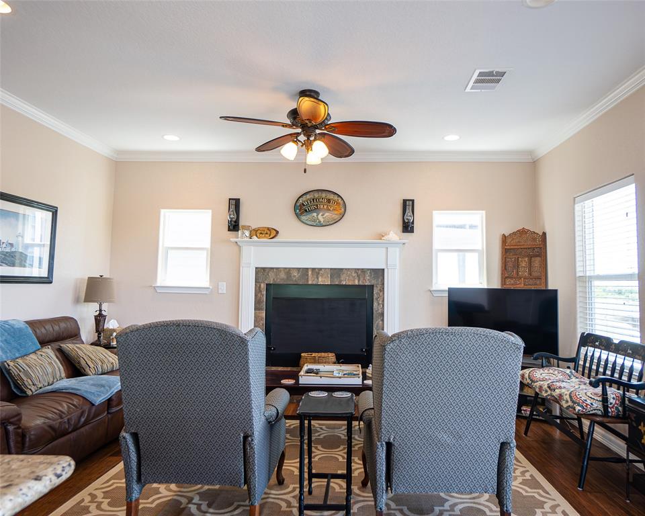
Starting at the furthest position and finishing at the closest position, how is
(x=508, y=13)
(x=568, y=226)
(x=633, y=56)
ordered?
(x=568, y=226) > (x=633, y=56) > (x=508, y=13)

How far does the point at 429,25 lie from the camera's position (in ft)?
8.23

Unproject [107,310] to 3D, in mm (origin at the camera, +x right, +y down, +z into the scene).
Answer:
(-2536, 621, 5086)

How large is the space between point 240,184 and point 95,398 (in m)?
2.89

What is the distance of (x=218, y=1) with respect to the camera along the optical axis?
2336mm

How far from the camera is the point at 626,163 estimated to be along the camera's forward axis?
10.7 ft

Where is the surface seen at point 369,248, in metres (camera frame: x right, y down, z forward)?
(0.54, -0.10, 4.94)

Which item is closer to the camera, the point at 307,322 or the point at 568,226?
the point at 568,226

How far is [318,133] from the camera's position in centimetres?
343

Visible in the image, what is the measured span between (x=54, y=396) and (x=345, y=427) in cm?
229

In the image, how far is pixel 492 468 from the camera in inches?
79.7

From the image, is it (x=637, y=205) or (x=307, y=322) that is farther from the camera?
(x=307, y=322)

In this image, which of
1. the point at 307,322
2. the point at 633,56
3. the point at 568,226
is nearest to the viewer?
the point at 633,56

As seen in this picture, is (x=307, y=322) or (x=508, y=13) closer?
(x=508, y=13)

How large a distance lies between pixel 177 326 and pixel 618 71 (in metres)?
3.35

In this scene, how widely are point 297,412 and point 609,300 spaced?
2845mm

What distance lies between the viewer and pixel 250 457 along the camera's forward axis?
203 cm

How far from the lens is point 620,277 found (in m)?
3.38

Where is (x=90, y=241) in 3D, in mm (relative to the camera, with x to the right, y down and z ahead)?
(-2562, -182, 4766)

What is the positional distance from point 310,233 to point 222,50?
2.54m

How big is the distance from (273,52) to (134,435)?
7.82 ft

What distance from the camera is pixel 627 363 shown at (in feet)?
10.6

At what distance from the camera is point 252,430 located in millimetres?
2016
